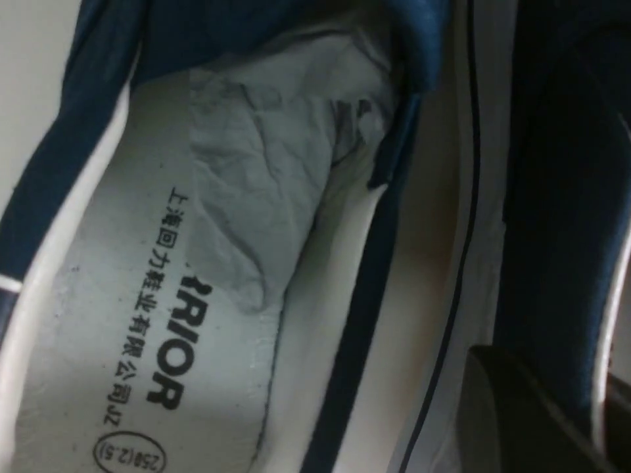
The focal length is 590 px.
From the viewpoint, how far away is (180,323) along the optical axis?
0.149m

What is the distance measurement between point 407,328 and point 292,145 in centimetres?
6.9

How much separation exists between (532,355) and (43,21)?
15.1 centimetres

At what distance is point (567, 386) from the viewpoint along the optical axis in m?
0.095

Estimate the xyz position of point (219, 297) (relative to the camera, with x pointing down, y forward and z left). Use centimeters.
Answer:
(1.6, 15.1, 2.5)

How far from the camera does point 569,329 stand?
9.8cm

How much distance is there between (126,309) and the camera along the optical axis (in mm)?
145

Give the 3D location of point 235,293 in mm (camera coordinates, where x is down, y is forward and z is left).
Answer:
(15, 152, 21)

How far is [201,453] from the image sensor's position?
0.485 feet

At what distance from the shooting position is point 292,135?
5.70 inches

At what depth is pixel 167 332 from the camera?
14.7cm

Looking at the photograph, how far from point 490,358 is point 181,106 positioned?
0.094 m

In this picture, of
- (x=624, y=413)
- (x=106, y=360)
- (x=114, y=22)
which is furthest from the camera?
(x=106, y=360)

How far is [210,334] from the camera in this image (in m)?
0.151

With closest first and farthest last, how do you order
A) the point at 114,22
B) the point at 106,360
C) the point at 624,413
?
1. the point at 624,413
2. the point at 114,22
3. the point at 106,360

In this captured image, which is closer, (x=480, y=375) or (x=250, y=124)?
(x=480, y=375)

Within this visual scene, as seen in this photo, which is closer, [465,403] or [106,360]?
[465,403]

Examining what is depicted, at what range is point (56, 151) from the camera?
0.348 ft

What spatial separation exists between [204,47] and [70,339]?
2.99 inches

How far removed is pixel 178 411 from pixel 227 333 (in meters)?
0.023

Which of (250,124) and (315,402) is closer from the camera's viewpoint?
(315,402)

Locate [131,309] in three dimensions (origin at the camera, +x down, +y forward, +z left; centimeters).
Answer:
(1.8, 14.5, 4.6)

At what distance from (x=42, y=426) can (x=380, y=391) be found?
0.308 ft
